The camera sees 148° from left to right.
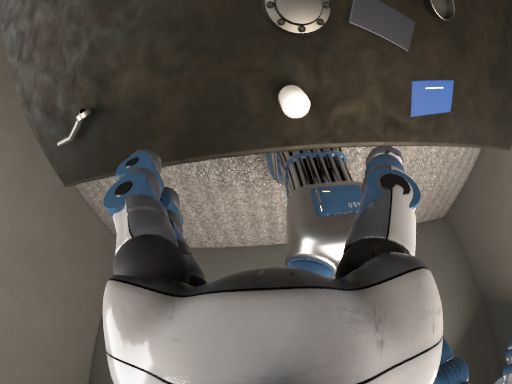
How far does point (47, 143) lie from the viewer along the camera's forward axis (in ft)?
1.080

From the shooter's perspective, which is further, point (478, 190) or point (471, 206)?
point (471, 206)

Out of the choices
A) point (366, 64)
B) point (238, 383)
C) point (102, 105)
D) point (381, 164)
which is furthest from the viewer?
point (102, 105)

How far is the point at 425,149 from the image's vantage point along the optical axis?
4.114 ft

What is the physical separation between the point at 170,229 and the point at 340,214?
57.8cm

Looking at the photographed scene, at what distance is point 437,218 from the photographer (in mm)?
1925

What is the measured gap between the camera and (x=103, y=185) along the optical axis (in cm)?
156.2

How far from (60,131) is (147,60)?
0.333 meters

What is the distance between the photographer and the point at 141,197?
0.066 m

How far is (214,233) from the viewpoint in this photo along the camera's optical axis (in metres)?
2.013

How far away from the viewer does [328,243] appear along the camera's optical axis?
0.525 meters

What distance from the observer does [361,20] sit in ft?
0.637

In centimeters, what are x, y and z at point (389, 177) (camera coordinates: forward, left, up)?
(7.3, -5.8, 0.6)

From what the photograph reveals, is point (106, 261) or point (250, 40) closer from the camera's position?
point (250, 40)

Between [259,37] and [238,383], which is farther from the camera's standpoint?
[259,37]

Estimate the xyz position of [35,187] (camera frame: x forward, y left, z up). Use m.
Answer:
(1.012, 2.061, 0.042)

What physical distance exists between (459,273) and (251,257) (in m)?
2.590

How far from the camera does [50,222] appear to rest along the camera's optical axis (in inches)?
46.03

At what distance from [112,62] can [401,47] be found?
1.688ft

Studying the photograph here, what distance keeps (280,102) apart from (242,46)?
0.110 meters

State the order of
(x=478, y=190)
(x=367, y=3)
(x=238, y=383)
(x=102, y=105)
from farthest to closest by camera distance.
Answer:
1. (x=478, y=190)
2. (x=102, y=105)
3. (x=367, y=3)
4. (x=238, y=383)

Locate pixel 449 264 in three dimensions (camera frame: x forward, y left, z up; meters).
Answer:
(1.432, -2.306, -0.864)

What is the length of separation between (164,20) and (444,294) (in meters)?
2.768
